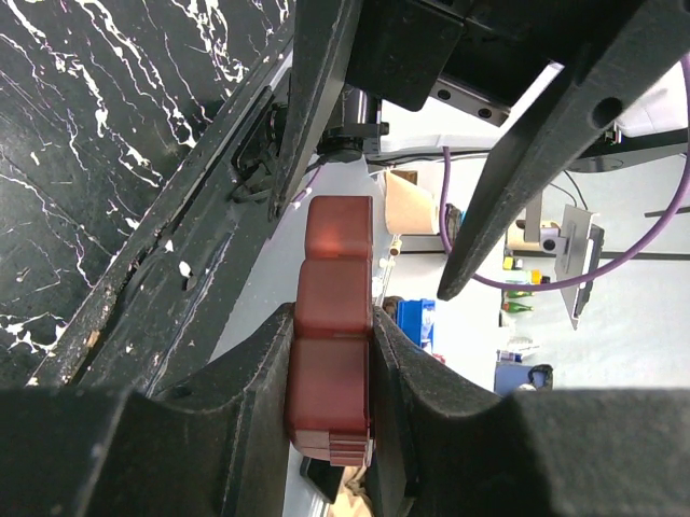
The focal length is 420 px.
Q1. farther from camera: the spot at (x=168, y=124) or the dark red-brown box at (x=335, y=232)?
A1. The spot at (x=168, y=124) is the more distant one.

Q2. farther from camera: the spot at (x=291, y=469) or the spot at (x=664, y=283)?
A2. The spot at (x=664, y=283) is the more distant one.

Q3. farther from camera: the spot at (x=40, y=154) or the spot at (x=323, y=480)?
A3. The spot at (x=323, y=480) is the more distant one.

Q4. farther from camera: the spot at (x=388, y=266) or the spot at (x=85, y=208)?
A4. The spot at (x=388, y=266) is the more distant one.

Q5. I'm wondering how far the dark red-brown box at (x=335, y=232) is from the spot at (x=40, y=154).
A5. 25.0 cm or so.

